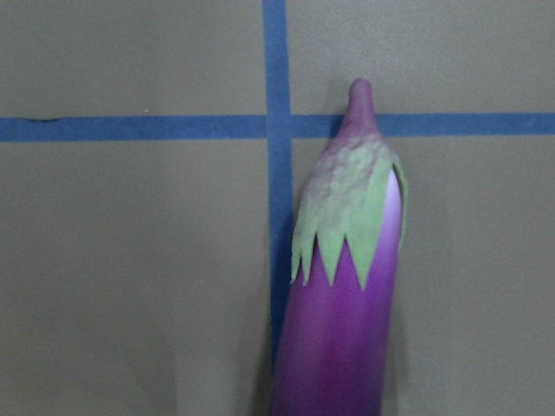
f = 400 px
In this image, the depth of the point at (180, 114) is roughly 16.5cm.
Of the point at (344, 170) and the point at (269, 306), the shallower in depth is the point at (344, 170).
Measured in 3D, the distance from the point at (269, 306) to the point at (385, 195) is 6.5cm.
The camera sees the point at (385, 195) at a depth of 13.4cm.
